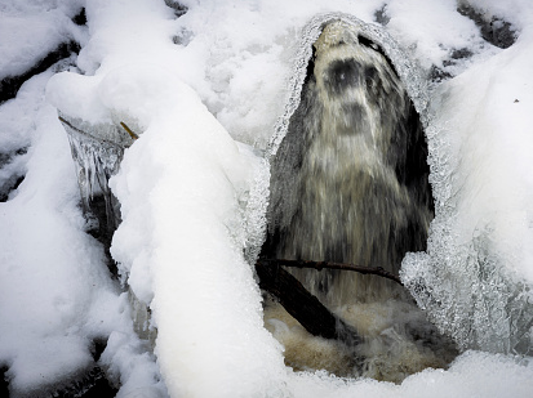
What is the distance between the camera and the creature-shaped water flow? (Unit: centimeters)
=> 89.8 centimetres
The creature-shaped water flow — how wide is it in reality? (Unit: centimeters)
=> 33.6 centimetres
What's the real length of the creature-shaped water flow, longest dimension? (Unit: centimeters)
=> 75.0 centimetres
